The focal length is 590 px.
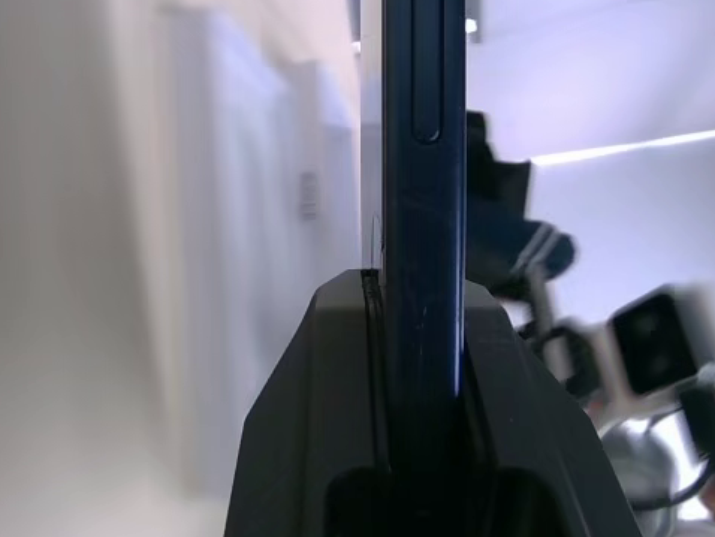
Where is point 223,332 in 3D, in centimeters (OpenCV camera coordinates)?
(-4.8, 2.3, 21.4)

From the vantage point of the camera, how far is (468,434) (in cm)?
6.4

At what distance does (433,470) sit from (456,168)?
1.29 inches

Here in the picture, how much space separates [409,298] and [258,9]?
11.80 inches

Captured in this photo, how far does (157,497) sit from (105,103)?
4.74 inches

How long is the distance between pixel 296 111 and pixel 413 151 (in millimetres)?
319

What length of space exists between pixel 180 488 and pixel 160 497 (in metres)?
0.012

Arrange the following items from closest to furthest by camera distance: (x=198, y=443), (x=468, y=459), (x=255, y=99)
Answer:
(x=468, y=459) → (x=198, y=443) → (x=255, y=99)

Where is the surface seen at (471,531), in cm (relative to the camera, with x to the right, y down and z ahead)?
(1.2, 2.8, 6.4)

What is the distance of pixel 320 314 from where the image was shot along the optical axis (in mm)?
77

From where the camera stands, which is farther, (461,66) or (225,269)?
(225,269)

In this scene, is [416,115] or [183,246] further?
[183,246]

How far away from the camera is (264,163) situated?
29.2 centimetres

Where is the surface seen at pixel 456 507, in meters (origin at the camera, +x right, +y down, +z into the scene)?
(0.011, 0.026, 0.065)

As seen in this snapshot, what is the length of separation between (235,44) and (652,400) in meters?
0.246

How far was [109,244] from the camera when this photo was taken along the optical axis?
169 mm

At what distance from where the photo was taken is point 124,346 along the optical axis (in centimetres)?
17.2

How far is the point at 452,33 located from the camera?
0.064m

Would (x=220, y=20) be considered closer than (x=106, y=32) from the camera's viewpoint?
No

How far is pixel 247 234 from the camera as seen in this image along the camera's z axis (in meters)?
0.260

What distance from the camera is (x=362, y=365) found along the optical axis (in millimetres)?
71

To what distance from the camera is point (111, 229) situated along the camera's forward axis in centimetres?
17.1

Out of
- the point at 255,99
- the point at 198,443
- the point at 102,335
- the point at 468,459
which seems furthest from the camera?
the point at 255,99
